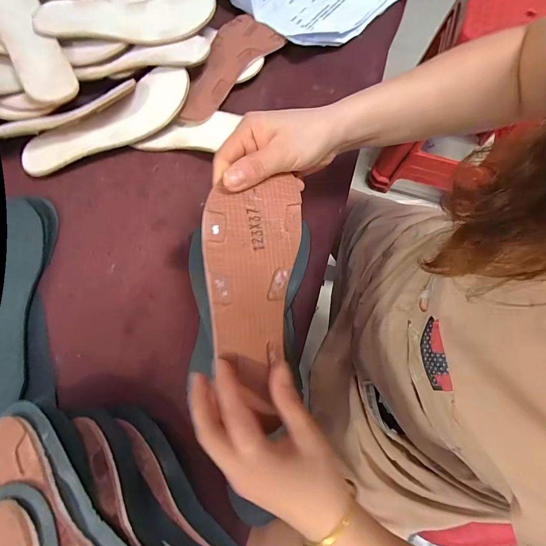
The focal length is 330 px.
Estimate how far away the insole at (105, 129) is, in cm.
42.4
